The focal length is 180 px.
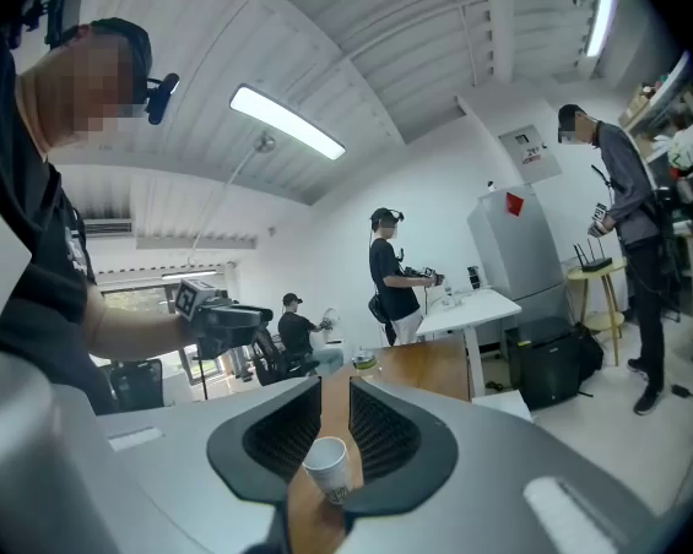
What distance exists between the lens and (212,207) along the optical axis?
2341mm

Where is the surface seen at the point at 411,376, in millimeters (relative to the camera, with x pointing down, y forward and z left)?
(362, 609, -241)

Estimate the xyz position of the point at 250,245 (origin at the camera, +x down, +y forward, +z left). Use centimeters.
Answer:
(-72.8, 387.6, 215.8)

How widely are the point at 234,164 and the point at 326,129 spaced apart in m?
1.151

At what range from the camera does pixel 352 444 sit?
0.351 m

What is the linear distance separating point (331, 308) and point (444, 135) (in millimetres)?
2826

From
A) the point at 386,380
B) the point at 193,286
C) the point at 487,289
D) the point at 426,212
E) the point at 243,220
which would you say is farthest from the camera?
the point at 243,220

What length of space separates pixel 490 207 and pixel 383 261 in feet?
3.198

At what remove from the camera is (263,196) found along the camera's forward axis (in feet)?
7.725

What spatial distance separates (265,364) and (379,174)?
2690 mm

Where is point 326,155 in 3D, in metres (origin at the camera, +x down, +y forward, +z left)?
(-1.257, 1.719, 0.187)

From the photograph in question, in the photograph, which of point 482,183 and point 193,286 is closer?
point 193,286

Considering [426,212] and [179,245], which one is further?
[179,245]

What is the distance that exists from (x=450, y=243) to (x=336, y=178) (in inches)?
74.99

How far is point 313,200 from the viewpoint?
2965 millimetres

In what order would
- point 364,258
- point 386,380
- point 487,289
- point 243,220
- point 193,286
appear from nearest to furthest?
point 193,286
point 386,380
point 487,289
point 364,258
point 243,220

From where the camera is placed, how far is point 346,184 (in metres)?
2.626

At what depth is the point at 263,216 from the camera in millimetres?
3151

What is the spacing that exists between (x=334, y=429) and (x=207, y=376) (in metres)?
5.144

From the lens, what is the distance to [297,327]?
2060mm

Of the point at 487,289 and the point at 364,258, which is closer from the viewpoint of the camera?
the point at 487,289

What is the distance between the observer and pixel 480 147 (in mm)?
1658

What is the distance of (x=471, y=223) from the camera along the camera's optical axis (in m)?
1.653
